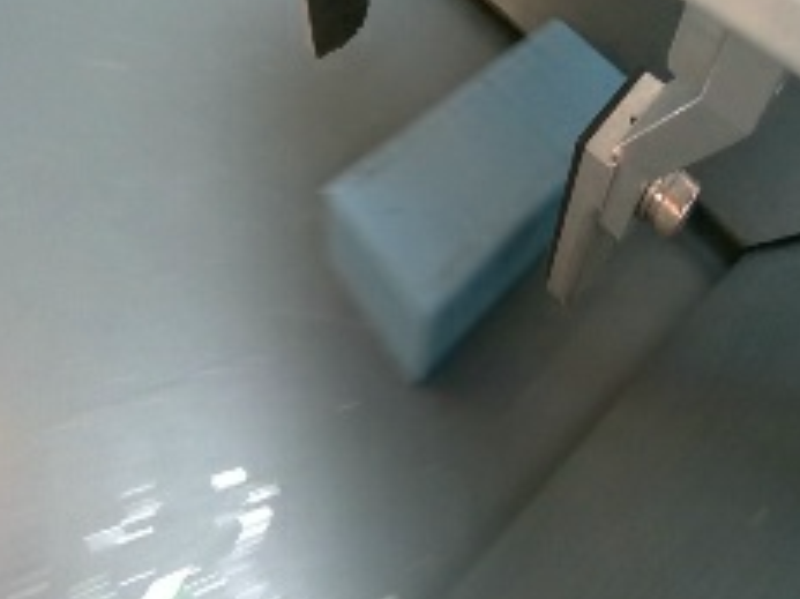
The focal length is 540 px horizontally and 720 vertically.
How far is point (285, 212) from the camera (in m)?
0.170
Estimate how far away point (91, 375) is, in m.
0.139
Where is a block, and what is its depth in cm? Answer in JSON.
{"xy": [438, 223], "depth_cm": 14.1}
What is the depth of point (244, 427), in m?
0.137
